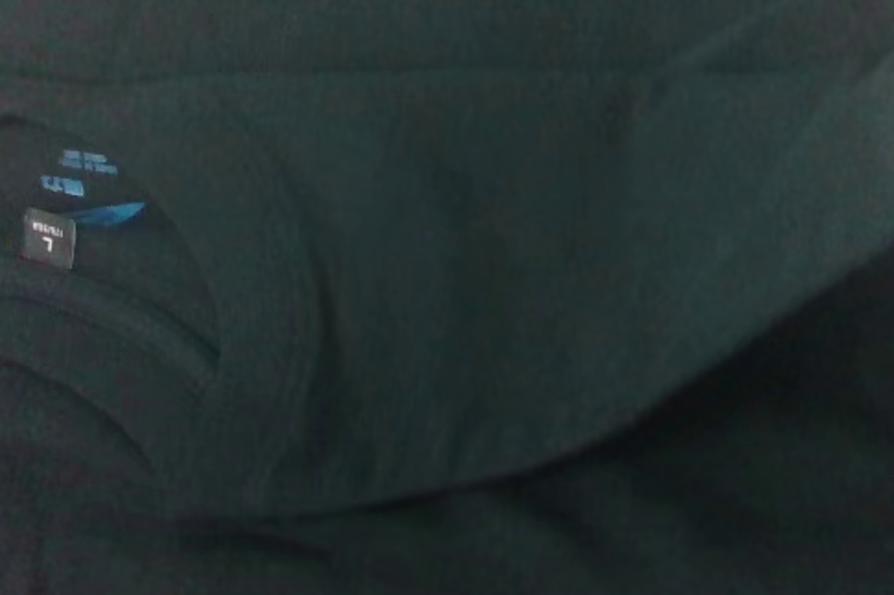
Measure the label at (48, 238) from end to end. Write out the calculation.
Physical span ≈ 1.4 cm
Edges: (42, 263), (54, 216)
Span in the image = √((54 - 42)² + (263 - 216)²) = 49 px
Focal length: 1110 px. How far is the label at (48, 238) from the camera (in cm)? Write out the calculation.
Depth = focal length × physical span / span in the image = 1110 × 1.4 / 49 = 31.7 cm
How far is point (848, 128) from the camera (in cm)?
24.7
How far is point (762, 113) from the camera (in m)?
0.260
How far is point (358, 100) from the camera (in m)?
0.297
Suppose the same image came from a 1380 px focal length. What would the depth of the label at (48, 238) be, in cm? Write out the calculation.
Depth = focal length × physical span / span in the image = 1380 × 1.4 / 49 = 39.4 cm
